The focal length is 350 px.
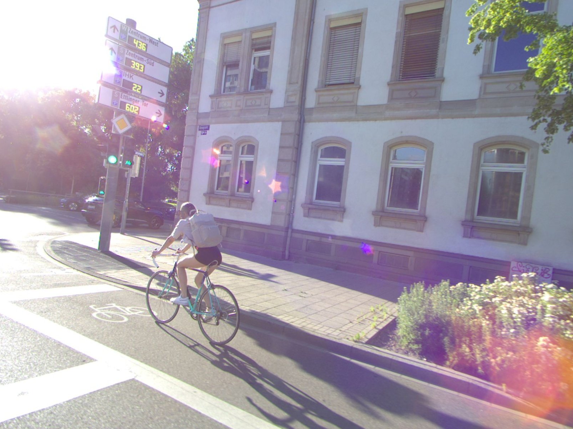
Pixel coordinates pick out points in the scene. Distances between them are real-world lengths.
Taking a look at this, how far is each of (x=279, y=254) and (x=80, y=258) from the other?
18.0 ft

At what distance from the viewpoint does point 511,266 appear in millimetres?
8206

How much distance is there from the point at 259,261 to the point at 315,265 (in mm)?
1750

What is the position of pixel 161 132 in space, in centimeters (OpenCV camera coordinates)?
(-987, -621, 2871)

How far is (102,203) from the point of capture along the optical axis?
17.5 m

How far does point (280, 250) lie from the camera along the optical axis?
11.5 m

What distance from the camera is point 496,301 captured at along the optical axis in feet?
14.4

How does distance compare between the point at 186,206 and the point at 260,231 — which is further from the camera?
the point at 186,206

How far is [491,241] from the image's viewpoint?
8.51m

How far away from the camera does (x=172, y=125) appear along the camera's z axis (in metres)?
29.7

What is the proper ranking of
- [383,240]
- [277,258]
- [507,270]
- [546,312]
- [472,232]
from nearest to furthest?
[546,312] → [507,270] → [472,232] → [383,240] → [277,258]

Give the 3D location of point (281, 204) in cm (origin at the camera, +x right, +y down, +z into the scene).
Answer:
(-15, -32, 1165)

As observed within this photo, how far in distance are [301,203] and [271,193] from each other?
44.6 inches

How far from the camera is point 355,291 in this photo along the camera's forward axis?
763 cm

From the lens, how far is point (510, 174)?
336 inches

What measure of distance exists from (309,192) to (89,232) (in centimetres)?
944

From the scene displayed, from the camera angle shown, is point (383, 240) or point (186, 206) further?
point (186, 206)

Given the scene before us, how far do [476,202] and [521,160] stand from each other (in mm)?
1400

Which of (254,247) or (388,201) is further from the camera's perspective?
(254,247)

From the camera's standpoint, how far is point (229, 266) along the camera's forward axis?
417 centimetres

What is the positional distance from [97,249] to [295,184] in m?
6.05

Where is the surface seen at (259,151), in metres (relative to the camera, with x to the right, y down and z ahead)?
(-0.92, -2.11, 12.37)

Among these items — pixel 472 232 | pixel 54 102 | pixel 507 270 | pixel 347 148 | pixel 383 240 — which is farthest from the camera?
pixel 54 102
